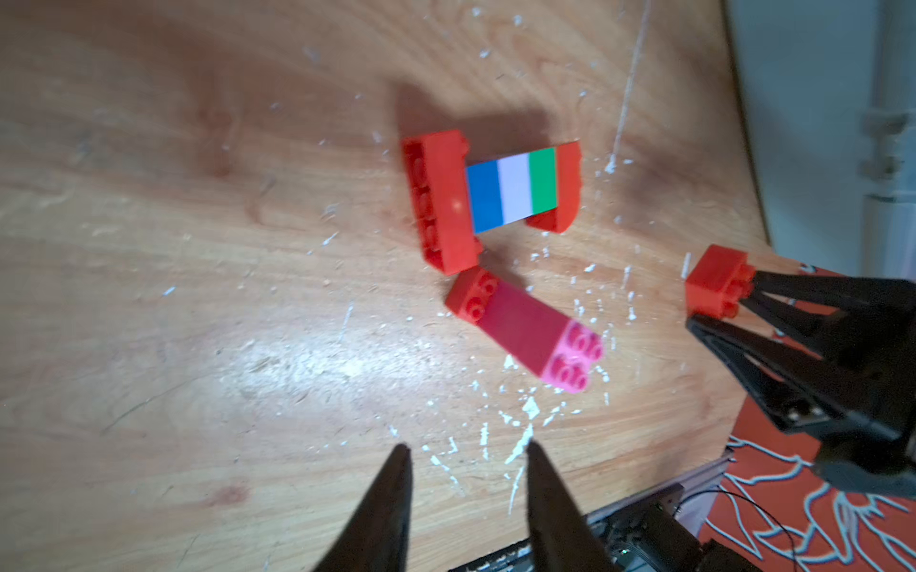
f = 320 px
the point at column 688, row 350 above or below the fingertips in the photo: Above.
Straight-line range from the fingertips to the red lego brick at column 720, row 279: 0.194 metres.
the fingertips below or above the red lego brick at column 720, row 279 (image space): Below.
